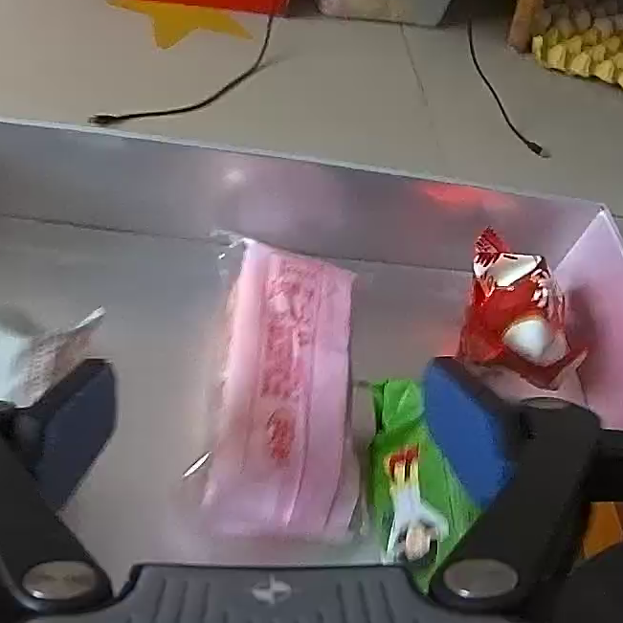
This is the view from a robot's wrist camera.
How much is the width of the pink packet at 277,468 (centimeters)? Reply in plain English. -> That'd be about 3.5 cm.
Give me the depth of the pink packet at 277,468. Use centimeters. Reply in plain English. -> I'd say 17.3 cm.
